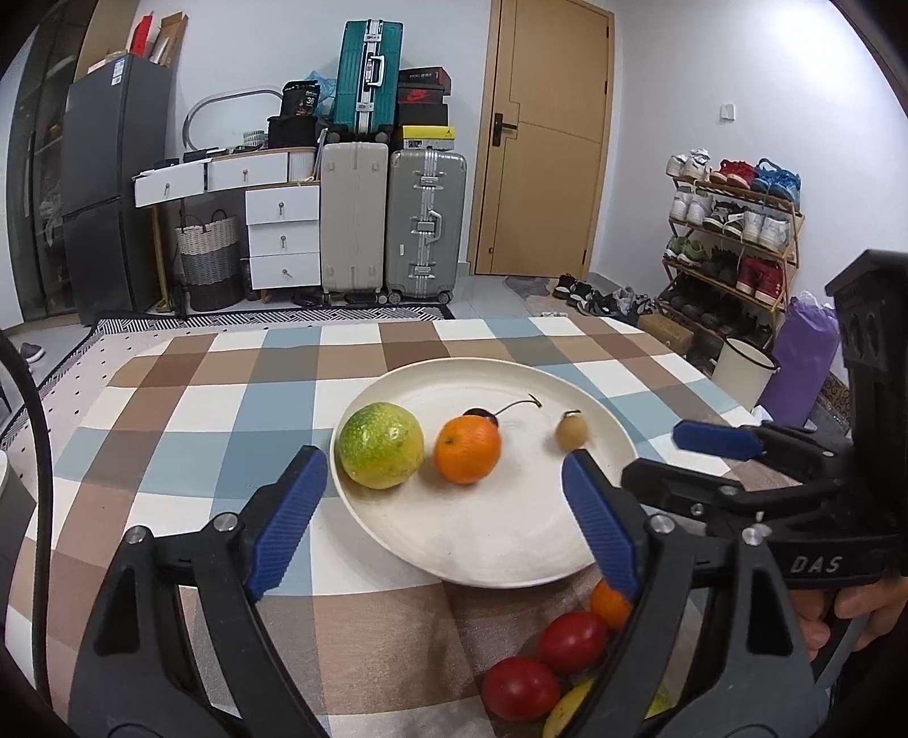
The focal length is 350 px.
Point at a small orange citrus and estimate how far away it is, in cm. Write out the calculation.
Pixel: (468, 449)
Edge pixels: (434, 449), (500, 449)
Size in pixels = 500 - 434 = 66 px
Physical size ≈ 3.8 cm
Distance = focal length * physical size / size in pixels = 350 * 3.8 / 66 = 20.2 cm
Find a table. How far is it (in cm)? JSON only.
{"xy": [228, 397], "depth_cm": 25.8}
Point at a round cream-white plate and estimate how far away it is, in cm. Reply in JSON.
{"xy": [493, 544], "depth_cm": 17.0}
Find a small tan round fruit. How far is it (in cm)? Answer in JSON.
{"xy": [572, 432], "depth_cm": 22.7}
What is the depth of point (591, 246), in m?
2.31
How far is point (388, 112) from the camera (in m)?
1.29
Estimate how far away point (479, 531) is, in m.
0.18
